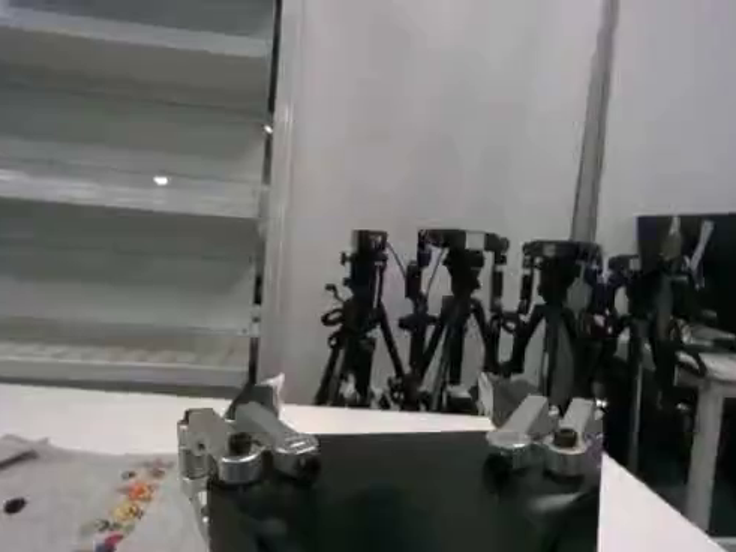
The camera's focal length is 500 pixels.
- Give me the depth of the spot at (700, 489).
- about 127 cm
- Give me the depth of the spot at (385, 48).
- about 167 cm
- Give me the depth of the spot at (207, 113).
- about 144 cm
